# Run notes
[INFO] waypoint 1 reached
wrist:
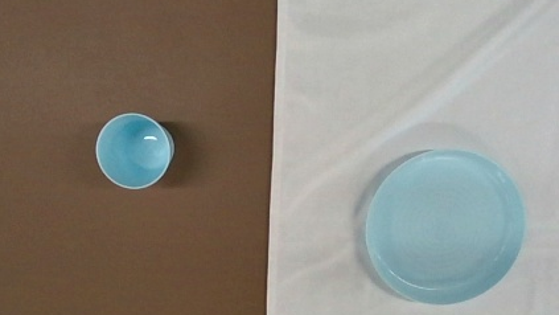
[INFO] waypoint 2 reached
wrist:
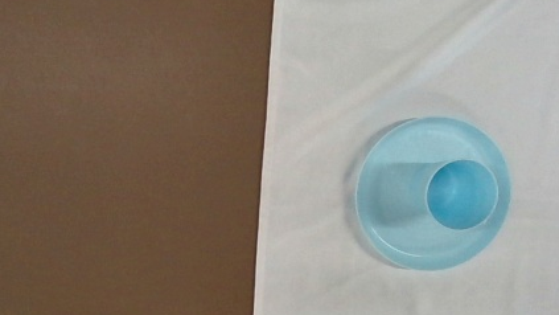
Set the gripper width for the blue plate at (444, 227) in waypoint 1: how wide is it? around 18.9 cm
